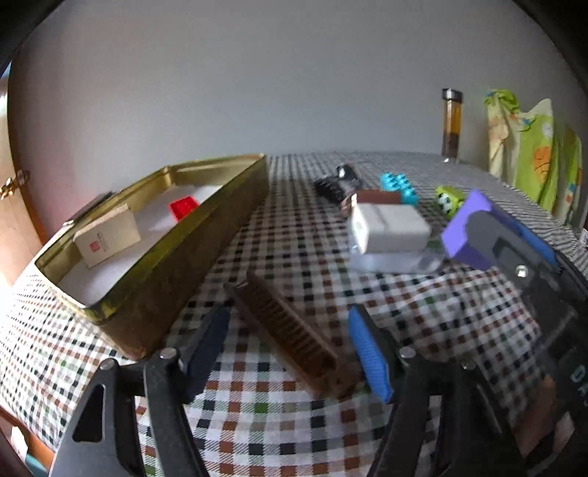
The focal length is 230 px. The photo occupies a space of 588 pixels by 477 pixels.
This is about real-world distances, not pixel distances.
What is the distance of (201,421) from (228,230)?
0.161 meters

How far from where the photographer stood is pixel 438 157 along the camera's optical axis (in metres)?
0.500

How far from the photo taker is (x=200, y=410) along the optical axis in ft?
0.280

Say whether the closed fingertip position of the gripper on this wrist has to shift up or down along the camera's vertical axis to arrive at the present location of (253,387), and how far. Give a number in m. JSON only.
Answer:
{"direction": "down", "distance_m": 0.035}

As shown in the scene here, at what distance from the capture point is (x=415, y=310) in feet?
0.405

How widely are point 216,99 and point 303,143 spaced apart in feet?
0.774

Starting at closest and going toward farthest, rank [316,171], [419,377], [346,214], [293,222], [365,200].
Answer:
[419,377] < [365,200] < [346,214] < [293,222] < [316,171]

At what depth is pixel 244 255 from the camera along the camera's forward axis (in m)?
0.190

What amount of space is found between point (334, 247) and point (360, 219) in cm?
5.4

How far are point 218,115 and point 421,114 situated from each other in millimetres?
535

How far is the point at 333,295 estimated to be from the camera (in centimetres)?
14.6

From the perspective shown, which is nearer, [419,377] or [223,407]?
[419,377]

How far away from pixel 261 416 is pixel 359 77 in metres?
0.616

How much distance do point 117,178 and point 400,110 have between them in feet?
2.621

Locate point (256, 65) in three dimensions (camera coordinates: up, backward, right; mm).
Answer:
(416, -375, -70)

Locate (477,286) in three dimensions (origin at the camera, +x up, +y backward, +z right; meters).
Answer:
(-0.029, -0.130, 0.152)

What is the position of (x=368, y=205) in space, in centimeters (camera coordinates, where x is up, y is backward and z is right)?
(3.2, -14.8, 5.7)

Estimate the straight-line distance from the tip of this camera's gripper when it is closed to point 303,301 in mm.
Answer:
17

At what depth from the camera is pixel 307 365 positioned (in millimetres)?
96

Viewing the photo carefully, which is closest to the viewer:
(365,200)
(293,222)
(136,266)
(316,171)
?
(136,266)

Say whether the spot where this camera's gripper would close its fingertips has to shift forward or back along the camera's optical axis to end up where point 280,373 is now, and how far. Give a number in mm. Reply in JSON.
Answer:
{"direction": "back", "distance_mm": 27}

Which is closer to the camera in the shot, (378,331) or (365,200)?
(378,331)

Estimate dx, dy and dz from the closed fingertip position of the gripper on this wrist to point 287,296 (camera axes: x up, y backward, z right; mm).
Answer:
(4, -18, 0)

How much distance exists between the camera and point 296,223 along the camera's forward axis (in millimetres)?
227

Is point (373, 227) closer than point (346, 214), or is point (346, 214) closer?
point (373, 227)

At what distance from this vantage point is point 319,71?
1.290 ft

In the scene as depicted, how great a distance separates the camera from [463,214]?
0.086 m
